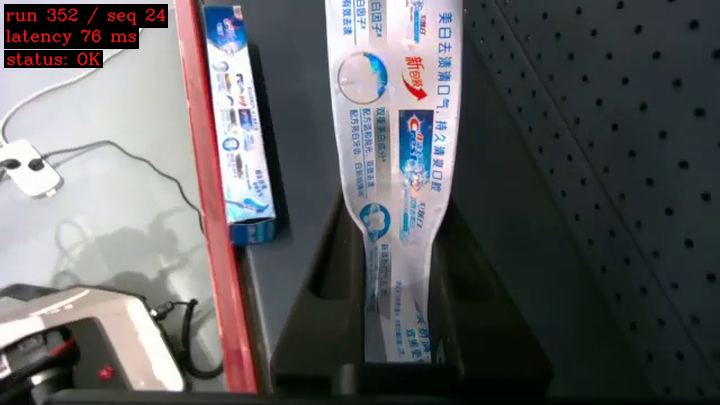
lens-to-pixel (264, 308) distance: 26.1 centimeters
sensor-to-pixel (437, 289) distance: 9.1 centimeters
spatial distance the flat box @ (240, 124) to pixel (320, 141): 7.9 centimeters
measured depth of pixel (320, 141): 33.0 centimeters
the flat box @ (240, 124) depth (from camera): 27.1 centimeters
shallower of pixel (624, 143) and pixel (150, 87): pixel (624, 143)
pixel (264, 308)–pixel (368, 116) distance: 21.3 centimeters
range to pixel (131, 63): 126.3 centimeters
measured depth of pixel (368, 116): 8.3 centimeters
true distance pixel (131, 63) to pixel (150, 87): 12.7 centimeters
